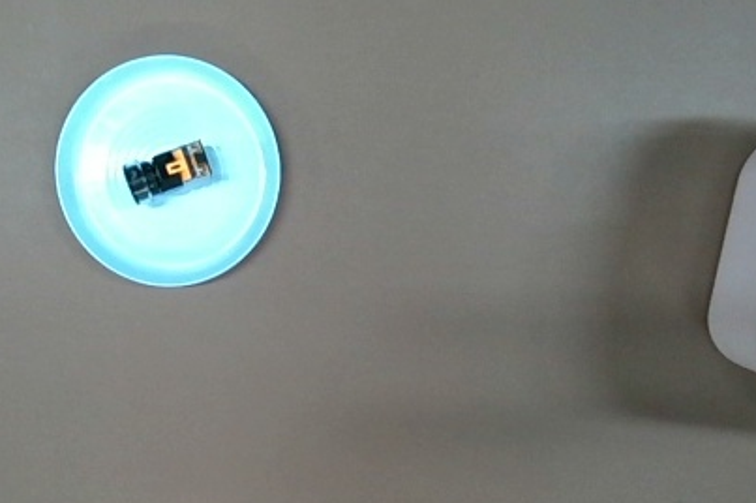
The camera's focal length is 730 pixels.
Input: If you read the photo like a line of English text, does the light blue plate at [160, 102] come before or after the middle?
Output: before
Input: Does the left side of the frame lie nearer to the light blue plate at [160, 102] than the right side does?
Output: yes
